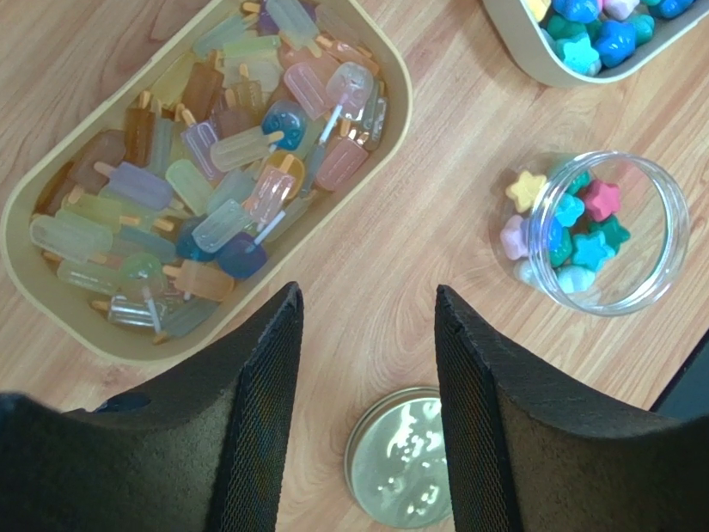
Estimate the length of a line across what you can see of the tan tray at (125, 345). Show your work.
Actual size ≈ 19.1 cm
Edges: (55, 321), (363, 12)
Size in the image = sqrt((363 - 55)^2 + (321 - 12)^2) = 436 px
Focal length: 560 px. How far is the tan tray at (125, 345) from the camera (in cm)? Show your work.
Distance = focal length * actual size / size in the image = 560 * 19.1 / 436 = 24.5 cm
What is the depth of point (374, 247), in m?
0.310
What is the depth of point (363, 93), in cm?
27.2
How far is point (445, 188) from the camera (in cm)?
31.5
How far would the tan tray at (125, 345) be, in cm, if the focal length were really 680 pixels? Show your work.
Distance = focal length * actual size / size in the image = 680 * 19.1 / 436 = 29.8 cm
